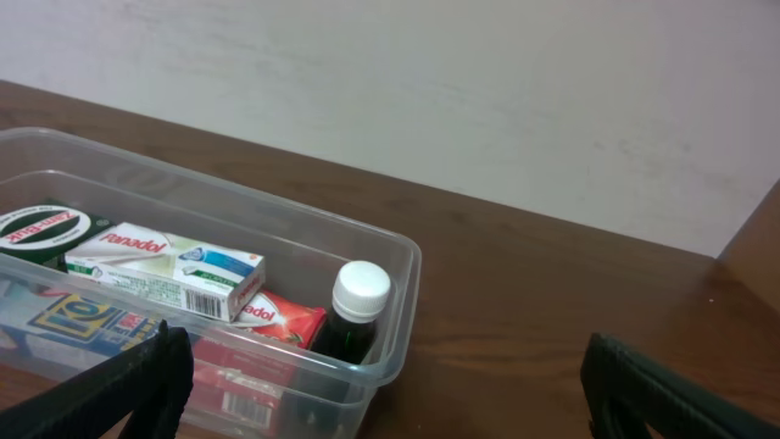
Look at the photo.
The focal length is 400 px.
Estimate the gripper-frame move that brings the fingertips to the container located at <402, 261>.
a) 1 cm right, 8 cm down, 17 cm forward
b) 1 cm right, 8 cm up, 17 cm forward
a

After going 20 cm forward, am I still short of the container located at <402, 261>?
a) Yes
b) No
b

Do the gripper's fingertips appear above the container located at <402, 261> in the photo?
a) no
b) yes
a

